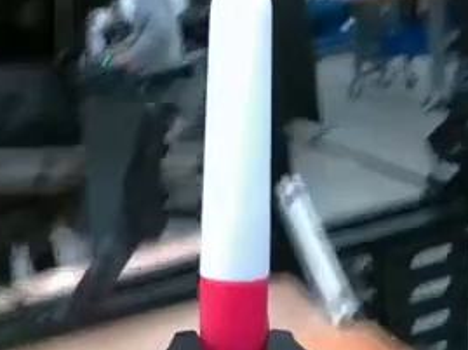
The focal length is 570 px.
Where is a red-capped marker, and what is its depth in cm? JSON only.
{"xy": [240, 37], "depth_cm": 8.8}
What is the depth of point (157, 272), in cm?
63.2
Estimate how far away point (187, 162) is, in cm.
23.2
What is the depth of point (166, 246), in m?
0.70
